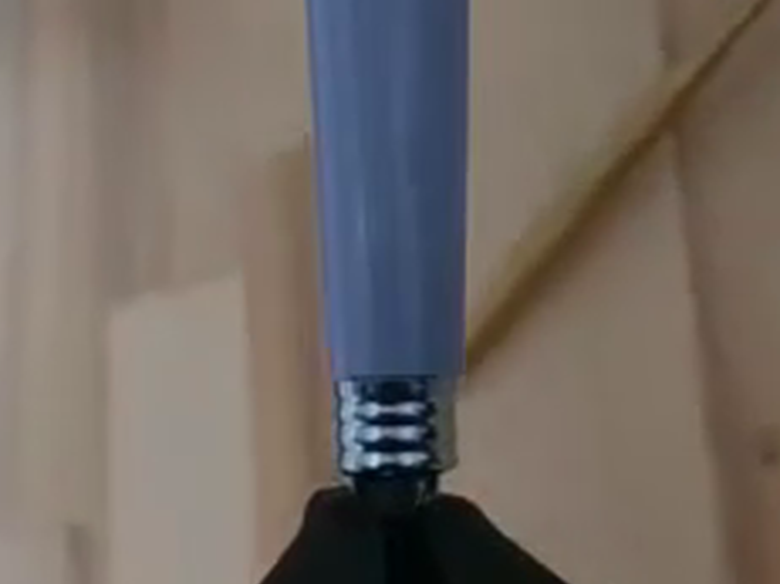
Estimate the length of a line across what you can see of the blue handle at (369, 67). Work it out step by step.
Physical size ≈ 1.5 cm
Edges: (312, 67), (467, 67)
Size in the image = 467 - 312 = 155 px
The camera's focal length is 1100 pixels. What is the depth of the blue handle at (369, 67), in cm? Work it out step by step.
Distance = focal length · physical size / size in the image = 1100 · 1.5 / 155 = 10.6 cm
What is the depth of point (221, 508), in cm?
23.3
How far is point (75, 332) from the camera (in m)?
0.26
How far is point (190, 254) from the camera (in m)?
0.25
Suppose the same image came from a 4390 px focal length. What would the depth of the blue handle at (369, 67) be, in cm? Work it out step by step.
Distance = focal length · physical size / size in the image = 4390 · 1.5 / 155 = 42.5 cm
